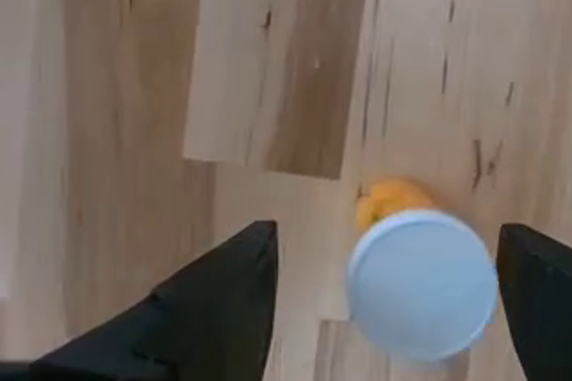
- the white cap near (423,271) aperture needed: 1.1 inches
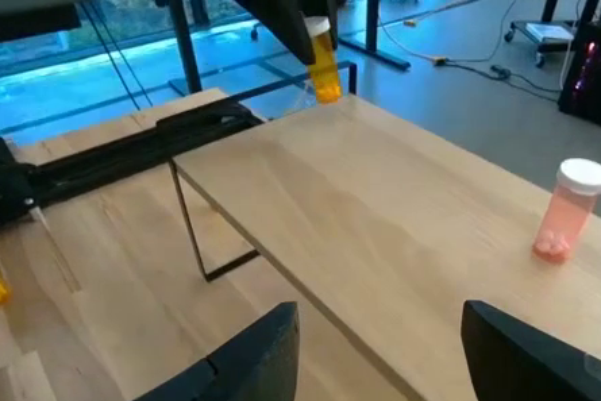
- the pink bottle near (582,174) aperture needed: 0.9 inches
